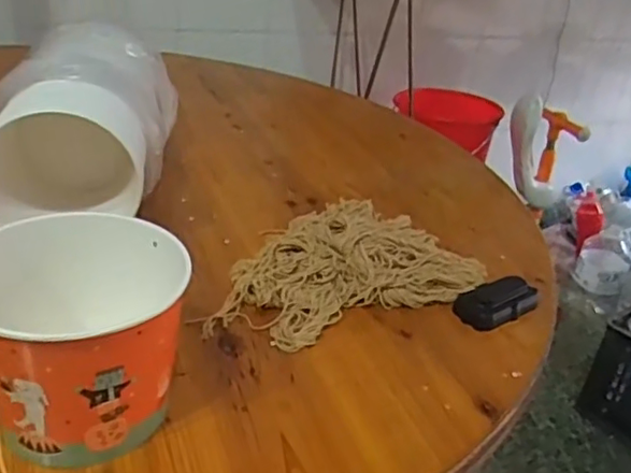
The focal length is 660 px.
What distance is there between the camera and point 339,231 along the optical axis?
0.716m

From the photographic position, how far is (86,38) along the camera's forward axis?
2.887 ft

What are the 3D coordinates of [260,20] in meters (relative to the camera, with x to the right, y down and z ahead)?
(-0.148, -0.582, 1.777)

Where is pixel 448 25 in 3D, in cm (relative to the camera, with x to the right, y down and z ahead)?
(42.0, -66.6, 205.5)

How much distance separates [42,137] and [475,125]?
1.347 metres

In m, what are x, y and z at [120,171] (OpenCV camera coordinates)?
(-0.231, -0.077, 0.789)

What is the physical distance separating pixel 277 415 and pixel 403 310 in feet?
0.667

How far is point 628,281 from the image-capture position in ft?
6.216

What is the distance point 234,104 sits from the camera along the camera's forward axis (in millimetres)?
1214

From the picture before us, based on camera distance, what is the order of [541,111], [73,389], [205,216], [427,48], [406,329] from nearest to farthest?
[73,389] < [406,329] < [205,216] < [541,111] < [427,48]

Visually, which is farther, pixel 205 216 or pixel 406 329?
pixel 205 216

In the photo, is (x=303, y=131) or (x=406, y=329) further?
(x=303, y=131)

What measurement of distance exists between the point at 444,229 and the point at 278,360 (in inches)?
14.61

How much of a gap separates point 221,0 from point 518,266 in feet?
4.066

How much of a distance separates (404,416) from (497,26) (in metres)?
1.734

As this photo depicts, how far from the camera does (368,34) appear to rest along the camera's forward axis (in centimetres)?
182.1

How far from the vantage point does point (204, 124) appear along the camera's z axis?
3.625 feet

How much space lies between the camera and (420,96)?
1940 millimetres

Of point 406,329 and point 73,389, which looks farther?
point 406,329

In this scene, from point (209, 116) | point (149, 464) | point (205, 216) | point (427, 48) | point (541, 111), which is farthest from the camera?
point (427, 48)

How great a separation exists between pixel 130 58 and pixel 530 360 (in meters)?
0.637

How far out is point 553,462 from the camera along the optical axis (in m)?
1.529

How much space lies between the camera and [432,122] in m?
1.934
